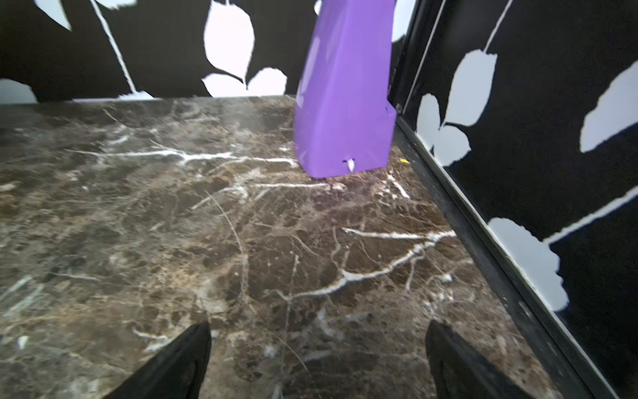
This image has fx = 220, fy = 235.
(1) camera to the surface at [493, 376] distance pls
(Unit: centimeters) Just the number.
Solution: 6.4
(2) Camera-to-surface at [578, 293] range in centimeters? Just the number.
Solution: 21.4
(3) What's the camera depth reading for the surface at [570, 233] in centimeters? Just the number.
Solution: 21.8
(4) How far is the surface at [247, 43] away from the surface at [274, 235] in centimeters? Just the number.
Solution: 29.4
